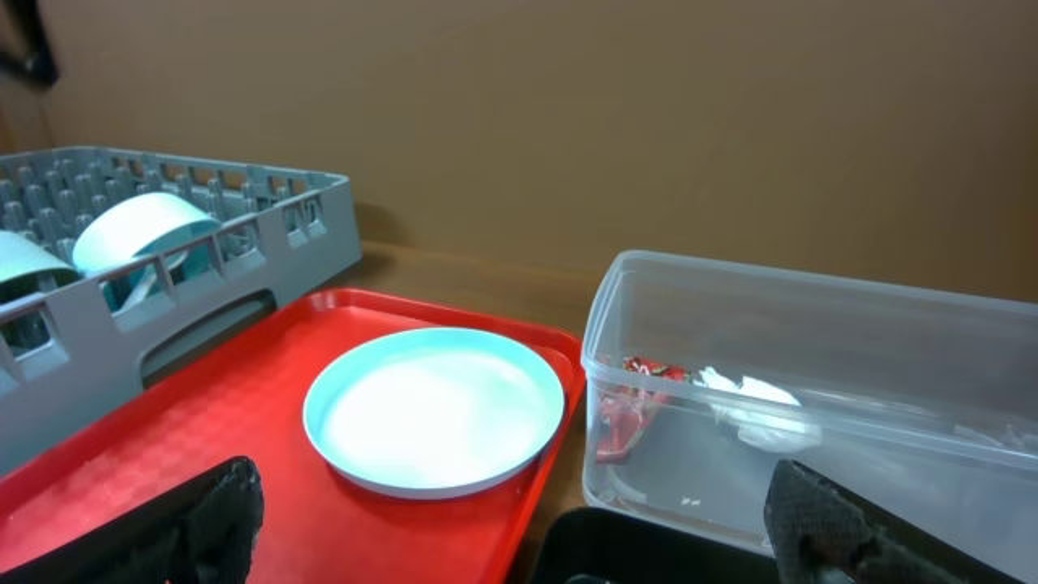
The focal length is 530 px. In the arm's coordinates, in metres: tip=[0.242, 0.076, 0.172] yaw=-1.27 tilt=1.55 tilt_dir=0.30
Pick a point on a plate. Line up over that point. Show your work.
Plate: at (433, 406)
Spot straight below the gripper: below the picture
Gap right in the picture: about -0.058 m
Gap up in the picture: about 0.249 m
Picture right, in the arm's axes = (cos(yaw), sin(yaw)) = (cos(-1.27), sin(-1.27)) = (0.296, -0.955)
Picture up, in the arm's axes = (-sin(yaw), cos(yaw)) = (0.955, 0.296)
Move = gap right * picture right + gap up * picture up = -0.058 * (0.296, -0.955) + 0.249 * (0.955, 0.296) = (0.221, 0.129) m
New position = tip + move = (0.242, 0.076) + (0.221, 0.129) = (0.463, 0.205) m
Length of the move = sqrt(0.221^2 + 0.129^2) = 0.256 m
Lined up to begin with (within 0.02 m)? 0.256 >= 0.02, so no
